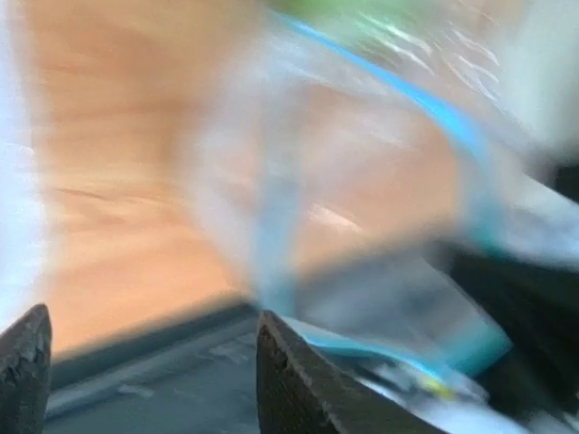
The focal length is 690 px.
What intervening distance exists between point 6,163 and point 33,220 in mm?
33

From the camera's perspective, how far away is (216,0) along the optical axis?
369 mm

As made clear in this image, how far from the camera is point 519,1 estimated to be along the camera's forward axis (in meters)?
0.577

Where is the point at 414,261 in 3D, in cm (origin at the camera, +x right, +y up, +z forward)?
(10.0, -3.8, 60.4)

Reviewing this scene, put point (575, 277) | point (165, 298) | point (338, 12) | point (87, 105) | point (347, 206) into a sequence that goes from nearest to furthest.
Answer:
point (575, 277), point (87, 105), point (165, 298), point (338, 12), point (347, 206)

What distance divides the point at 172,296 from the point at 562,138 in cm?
37.8

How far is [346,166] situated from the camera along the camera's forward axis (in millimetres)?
495

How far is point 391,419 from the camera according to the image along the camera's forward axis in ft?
0.306

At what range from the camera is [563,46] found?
1.905 feet

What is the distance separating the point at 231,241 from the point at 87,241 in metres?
0.107

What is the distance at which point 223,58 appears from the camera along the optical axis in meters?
0.384

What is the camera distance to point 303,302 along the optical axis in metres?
0.508

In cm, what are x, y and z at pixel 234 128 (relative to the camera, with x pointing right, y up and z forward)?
(-3.4, 5.1, 40.6)

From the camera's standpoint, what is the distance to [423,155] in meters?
0.565

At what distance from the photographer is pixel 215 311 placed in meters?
0.441

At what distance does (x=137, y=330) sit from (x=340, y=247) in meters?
0.181

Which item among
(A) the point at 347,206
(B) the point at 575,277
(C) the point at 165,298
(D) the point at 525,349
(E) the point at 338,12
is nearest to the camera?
(B) the point at 575,277

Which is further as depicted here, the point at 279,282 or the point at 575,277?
the point at 279,282

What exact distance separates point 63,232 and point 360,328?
0.287 m

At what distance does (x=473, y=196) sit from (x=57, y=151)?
42.0 centimetres

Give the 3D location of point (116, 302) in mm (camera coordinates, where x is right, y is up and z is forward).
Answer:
(-97, -48, 378)

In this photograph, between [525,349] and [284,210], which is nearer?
[525,349]

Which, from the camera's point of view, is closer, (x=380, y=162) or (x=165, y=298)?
(x=165, y=298)
